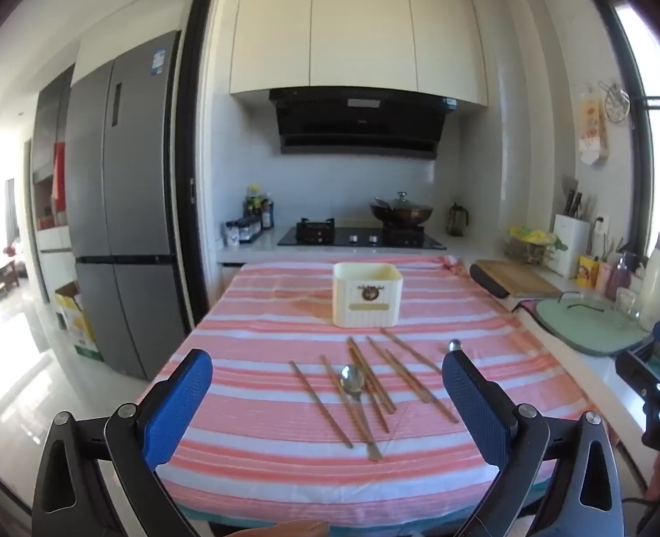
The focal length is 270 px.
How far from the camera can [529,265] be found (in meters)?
0.938

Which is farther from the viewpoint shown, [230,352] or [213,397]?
[230,352]

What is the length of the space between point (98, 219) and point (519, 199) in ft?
6.783

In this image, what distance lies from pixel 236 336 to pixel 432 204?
4.565 feet

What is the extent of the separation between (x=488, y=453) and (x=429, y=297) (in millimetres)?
786

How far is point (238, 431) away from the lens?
1.127ft

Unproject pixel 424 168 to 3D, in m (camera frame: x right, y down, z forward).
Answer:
(0.568, -0.600, 1.499)

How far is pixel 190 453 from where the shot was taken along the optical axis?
285 millimetres

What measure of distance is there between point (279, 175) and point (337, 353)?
1.255 m

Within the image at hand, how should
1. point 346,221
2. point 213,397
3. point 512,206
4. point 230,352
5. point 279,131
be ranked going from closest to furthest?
point 213,397, point 230,352, point 512,206, point 279,131, point 346,221

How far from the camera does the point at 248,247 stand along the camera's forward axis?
1.142m

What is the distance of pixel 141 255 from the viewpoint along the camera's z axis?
103.7 centimetres

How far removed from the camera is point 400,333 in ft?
2.040

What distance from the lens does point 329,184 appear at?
1.550 meters

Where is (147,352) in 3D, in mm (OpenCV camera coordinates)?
(-1004, 459, 1209)

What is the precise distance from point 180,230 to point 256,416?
2.840ft

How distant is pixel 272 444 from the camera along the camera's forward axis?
328 millimetres

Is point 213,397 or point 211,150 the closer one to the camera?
point 213,397

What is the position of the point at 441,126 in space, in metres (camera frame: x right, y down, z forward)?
(0.601, -0.762, 1.246)

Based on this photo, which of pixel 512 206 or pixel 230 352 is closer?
pixel 230 352

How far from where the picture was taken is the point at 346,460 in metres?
0.305

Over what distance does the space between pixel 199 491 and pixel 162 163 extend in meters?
1.115

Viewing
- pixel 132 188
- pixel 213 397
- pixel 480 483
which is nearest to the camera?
pixel 480 483
